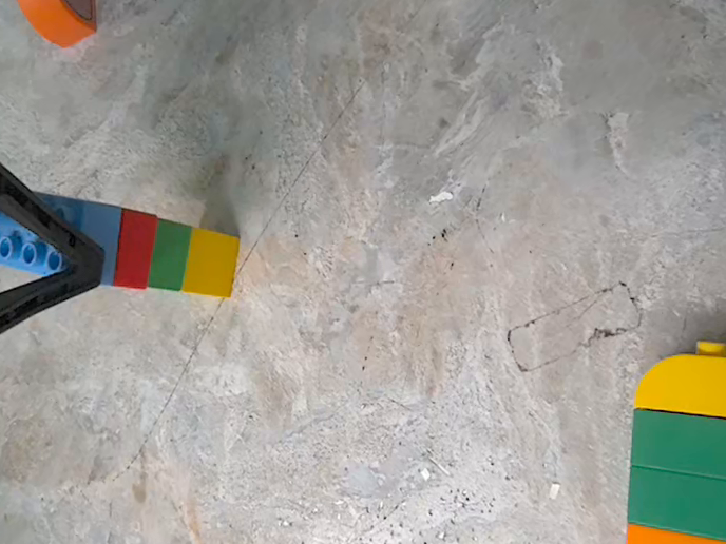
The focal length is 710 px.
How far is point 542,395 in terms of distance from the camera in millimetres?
305

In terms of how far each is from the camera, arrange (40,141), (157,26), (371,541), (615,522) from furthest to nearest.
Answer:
(40,141), (157,26), (371,541), (615,522)

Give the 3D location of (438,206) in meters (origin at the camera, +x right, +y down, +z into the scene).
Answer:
(0.036, -0.028, 0.338)

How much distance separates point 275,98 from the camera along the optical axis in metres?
0.39

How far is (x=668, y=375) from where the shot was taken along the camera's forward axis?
254 mm

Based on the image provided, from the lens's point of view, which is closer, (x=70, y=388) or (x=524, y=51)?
(x=524, y=51)

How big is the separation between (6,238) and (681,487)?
25.6 cm

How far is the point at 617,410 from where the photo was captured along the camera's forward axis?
0.29m

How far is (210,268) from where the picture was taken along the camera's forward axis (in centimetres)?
37.5

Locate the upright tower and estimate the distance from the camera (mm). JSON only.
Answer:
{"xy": [180, 256], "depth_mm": 351}

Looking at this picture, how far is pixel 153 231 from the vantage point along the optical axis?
329 millimetres

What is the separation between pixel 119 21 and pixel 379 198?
0.736 feet

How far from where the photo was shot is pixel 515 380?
311mm

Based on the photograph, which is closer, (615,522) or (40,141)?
(615,522)

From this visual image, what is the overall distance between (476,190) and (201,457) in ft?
0.66

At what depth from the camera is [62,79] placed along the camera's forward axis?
47.8 centimetres

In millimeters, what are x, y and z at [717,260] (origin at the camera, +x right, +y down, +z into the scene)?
(137, -3, 280)
